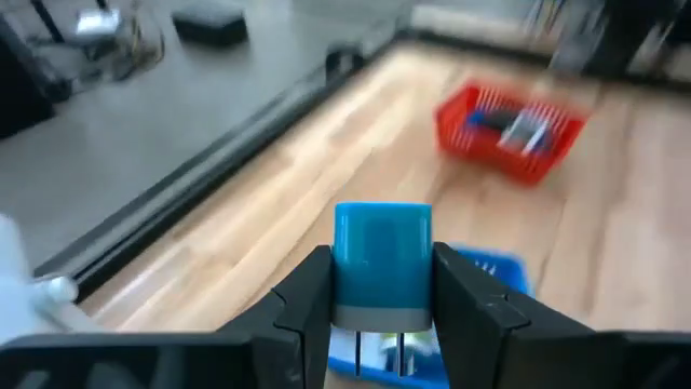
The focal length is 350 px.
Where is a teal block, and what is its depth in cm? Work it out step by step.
Position in the image: (380, 265)
Edge pixels: (382, 202), (382, 332)
Apparent size = 332 - 202 = 130 px
True size ~ 3.3 cm
Depth = focal length * true size / apparent size = 350 * 3.3 / 130 = 8.9 cm
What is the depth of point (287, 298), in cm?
7.0
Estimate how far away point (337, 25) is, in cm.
288.6
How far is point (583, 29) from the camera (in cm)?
59.7
